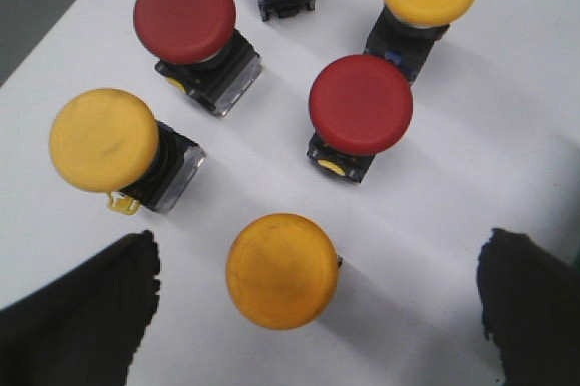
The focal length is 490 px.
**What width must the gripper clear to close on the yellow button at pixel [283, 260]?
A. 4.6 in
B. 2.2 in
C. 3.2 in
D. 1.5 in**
D

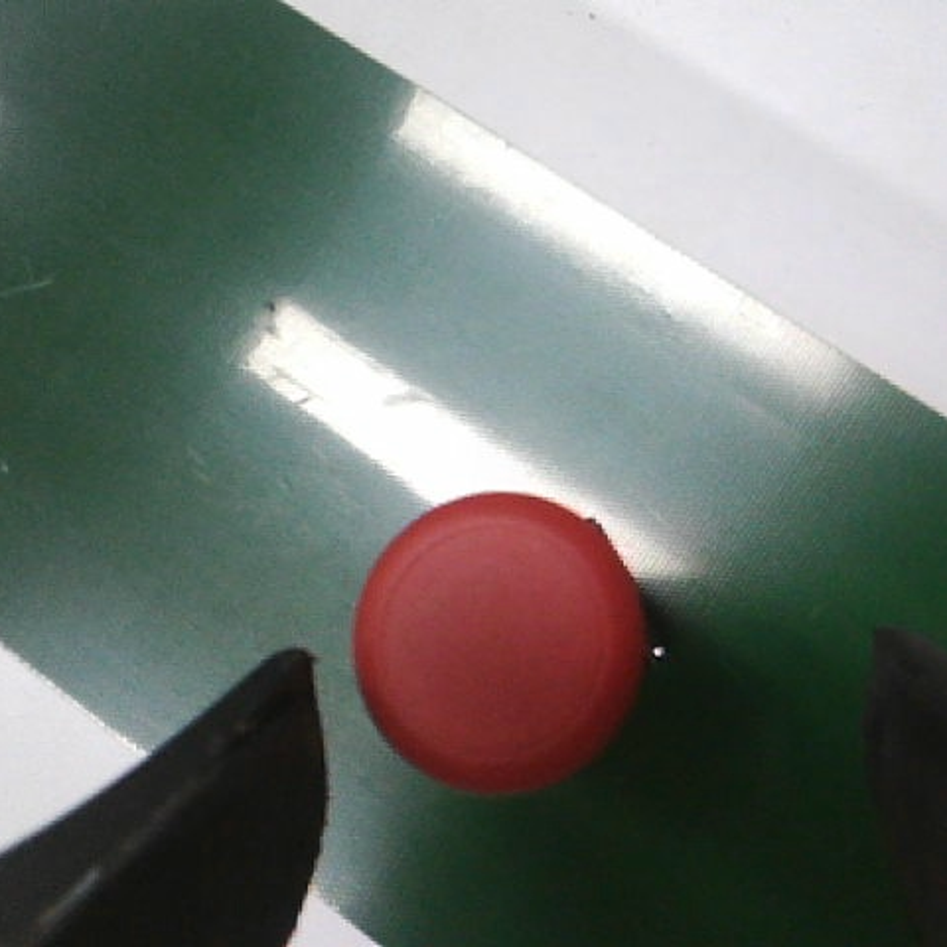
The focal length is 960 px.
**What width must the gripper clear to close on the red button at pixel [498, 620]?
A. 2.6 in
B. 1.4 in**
B

